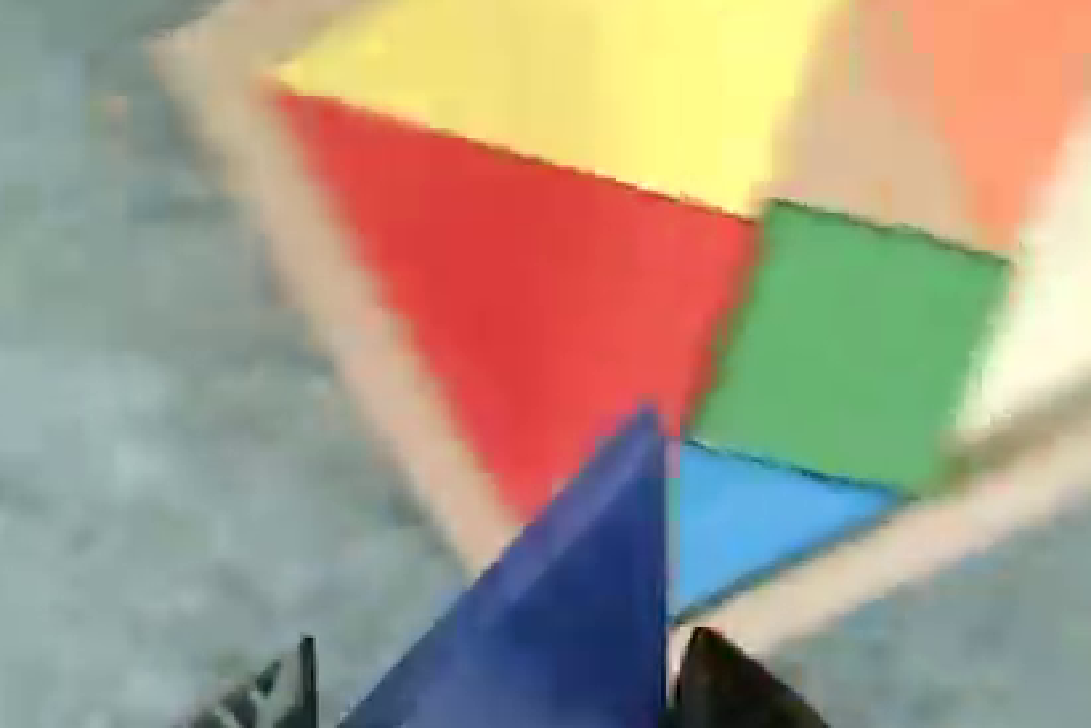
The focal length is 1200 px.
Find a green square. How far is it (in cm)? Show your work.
Pixel: (858, 322)
Endpoints: (812, 468), (893, 229)
Span in the image = sqrt((893 - 812)^2 + (468 - 229)^2) = 252 px
Physical span ≈ 3.5 cm
Distance from the camera = focal length * physical span / span in the image = 1200 * 3.5 / 252 = 16.7 cm
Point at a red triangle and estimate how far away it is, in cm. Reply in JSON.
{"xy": [564, 296], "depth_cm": 17.1}
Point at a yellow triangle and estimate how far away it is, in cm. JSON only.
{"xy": [622, 35], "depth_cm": 15.9}
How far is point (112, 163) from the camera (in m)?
0.175
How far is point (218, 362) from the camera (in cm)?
18.3
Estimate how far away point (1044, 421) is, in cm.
18.0
